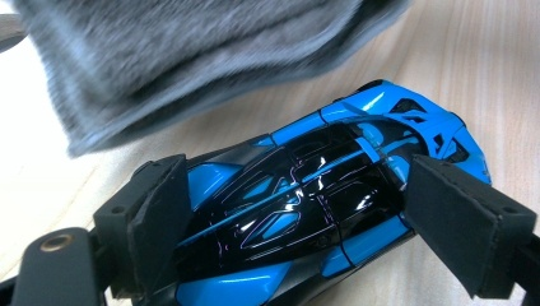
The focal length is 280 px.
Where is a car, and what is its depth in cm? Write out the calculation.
Location: (297, 202)
Opposite edges: (174, 261), (470, 136)
Span in the image = sqrt((470 - 174)^2 + (261 - 136)^2) = 321 px
True span: about 11.3 cm
Distance from the camera = focal length * true span / span in the image = 280 * 11.3 / 321 = 9.9 cm
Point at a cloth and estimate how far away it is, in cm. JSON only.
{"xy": [149, 60], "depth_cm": 9.6}
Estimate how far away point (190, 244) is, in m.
0.082
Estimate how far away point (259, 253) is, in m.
0.094
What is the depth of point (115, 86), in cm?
9.7
